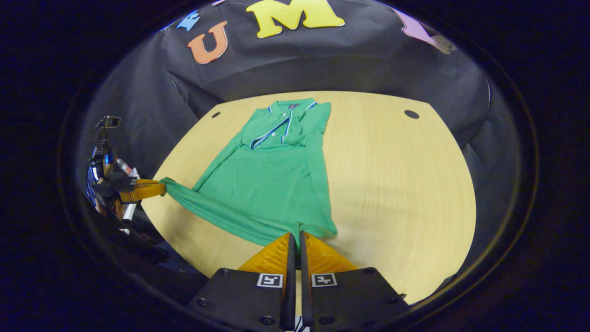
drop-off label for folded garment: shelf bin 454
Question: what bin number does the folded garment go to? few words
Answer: Bin 454

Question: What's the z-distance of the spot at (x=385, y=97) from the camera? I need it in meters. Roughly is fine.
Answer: Approx. 0.42 metres

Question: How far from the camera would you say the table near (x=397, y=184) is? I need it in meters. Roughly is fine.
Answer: Approx. 0.23 metres

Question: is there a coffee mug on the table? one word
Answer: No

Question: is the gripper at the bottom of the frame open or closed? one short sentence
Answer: The gripper is closed or very nearly closed.

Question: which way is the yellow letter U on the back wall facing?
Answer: The U is orange, not yellow

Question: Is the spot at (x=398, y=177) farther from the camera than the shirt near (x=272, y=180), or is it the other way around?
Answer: The shirt near (x=272, y=180)

